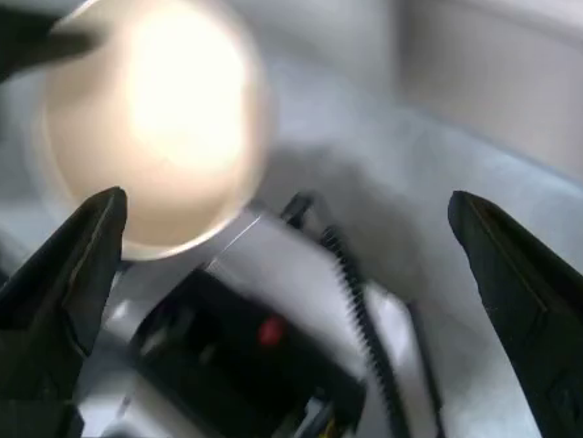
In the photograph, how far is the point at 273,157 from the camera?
0.823 meters

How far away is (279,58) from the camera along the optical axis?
0.817 m

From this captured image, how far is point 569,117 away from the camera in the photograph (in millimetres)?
570

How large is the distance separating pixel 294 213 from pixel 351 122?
27.7cm

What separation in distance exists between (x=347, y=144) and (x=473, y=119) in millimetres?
219

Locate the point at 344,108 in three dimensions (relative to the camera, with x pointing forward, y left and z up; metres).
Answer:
(0.780, -0.095, 0.198)

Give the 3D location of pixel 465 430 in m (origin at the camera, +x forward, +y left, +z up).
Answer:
(0.681, -0.265, -0.323)

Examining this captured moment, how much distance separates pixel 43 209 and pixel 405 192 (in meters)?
0.634

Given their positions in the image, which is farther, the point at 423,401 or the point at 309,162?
the point at 309,162

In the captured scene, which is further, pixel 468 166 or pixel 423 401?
pixel 468 166

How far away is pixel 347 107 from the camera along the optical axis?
779mm

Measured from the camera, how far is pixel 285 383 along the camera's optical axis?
0.528 meters

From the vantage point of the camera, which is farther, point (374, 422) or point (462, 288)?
point (462, 288)

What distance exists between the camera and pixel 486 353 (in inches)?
26.84

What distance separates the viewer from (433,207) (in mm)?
724

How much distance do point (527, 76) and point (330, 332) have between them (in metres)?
0.419

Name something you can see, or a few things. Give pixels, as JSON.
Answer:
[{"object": "bowl", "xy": [150, 134]}]

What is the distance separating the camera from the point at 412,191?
0.736m
